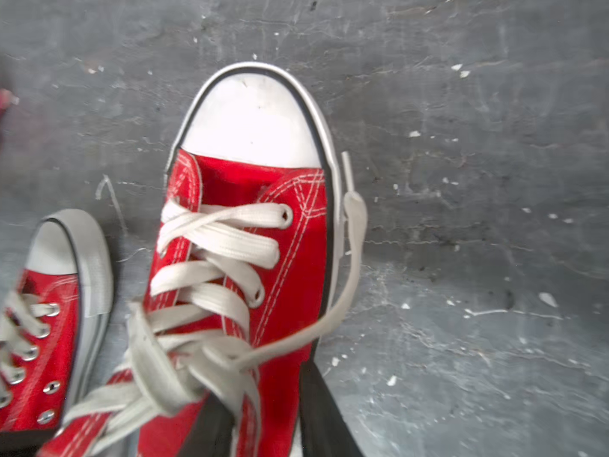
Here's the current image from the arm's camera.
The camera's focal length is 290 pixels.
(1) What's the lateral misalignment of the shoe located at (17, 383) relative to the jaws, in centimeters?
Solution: left 18.8 cm
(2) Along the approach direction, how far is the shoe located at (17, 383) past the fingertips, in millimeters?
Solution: 70 mm
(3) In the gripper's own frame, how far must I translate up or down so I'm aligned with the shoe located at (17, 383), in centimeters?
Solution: down 11.2 cm
